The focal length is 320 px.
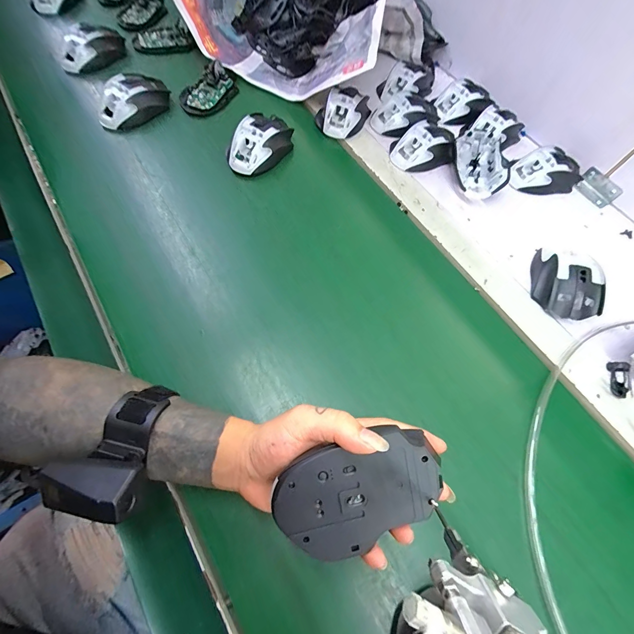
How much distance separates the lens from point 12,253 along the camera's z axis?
1.919ft

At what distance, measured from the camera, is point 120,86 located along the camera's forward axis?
0.462 metres

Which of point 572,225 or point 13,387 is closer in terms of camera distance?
point 13,387

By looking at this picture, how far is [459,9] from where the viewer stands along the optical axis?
540mm

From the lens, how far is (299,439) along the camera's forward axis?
0.701 feet

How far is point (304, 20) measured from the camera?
57.3cm

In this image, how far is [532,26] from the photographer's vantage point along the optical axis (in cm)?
47.2

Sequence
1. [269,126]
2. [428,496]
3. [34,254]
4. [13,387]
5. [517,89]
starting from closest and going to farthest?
[428,496] → [13,387] → [34,254] → [269,126] → [517,89]

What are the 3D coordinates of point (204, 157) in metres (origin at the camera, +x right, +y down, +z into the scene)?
(-0.165, -0.233, 0.463)

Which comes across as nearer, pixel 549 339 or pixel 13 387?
pixel 13 387

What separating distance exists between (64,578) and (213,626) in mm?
197

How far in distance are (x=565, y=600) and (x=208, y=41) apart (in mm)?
900

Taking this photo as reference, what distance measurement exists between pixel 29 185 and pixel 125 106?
17.4 centimetres

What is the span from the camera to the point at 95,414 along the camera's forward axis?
242 millimetres

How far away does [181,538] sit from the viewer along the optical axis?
27.7 centimetres

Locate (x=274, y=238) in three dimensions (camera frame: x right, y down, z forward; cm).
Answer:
(-5.8, -10.8, 43.3)

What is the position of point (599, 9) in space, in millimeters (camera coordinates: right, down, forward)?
(365, -398, 409)

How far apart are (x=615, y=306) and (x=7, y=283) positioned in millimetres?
1004

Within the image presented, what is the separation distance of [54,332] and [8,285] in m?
0.409

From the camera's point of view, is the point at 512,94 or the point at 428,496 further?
the point at 512,94

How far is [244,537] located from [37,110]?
2.716 ft

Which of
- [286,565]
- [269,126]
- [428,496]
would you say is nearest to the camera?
[428,496]

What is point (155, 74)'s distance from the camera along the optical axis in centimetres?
53.9
